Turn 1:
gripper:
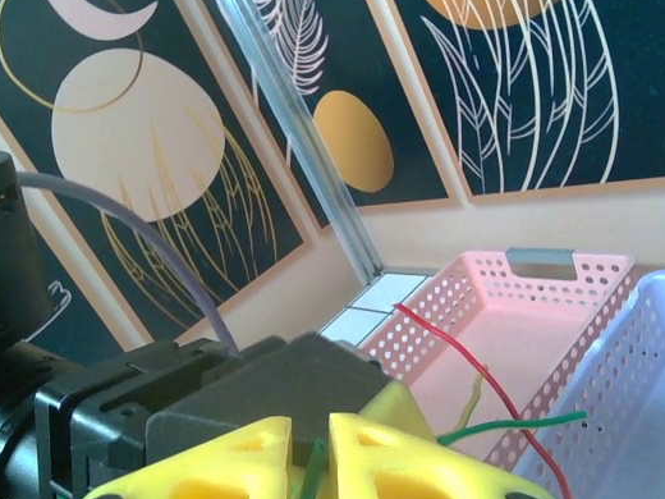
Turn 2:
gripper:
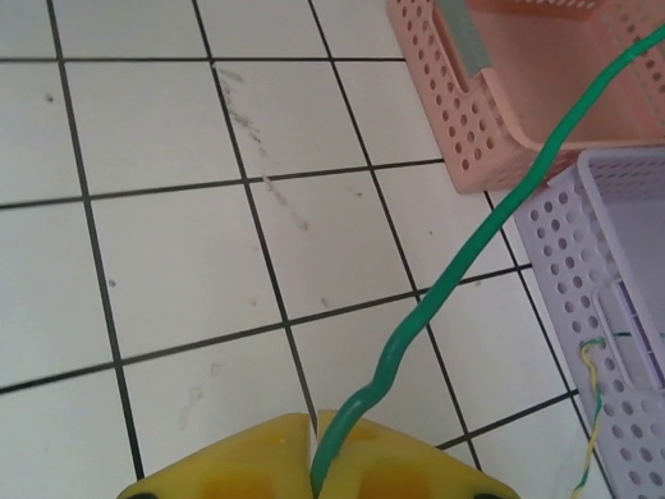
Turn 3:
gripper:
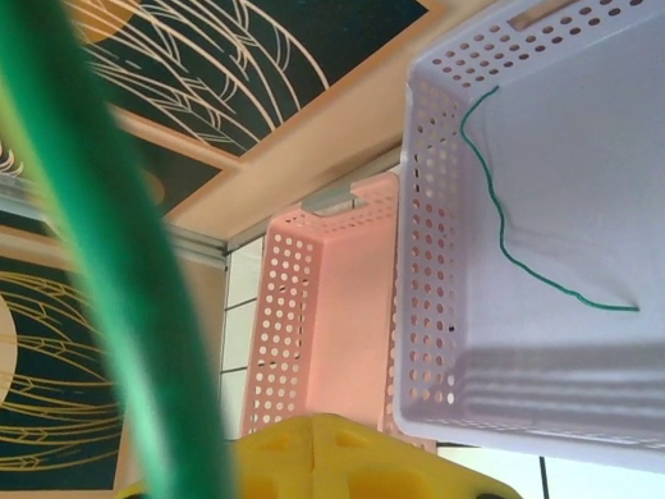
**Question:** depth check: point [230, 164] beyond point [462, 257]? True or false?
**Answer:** True

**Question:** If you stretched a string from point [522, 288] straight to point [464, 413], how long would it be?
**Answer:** About 0.114 metres

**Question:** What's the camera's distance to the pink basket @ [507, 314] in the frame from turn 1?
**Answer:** About 0.628 metres

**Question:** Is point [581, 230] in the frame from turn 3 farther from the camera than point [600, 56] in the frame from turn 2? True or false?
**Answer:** False

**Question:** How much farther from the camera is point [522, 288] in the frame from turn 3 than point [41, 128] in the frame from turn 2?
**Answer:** 0.130 metres

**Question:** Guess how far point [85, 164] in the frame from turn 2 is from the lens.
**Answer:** About 0.296 metres

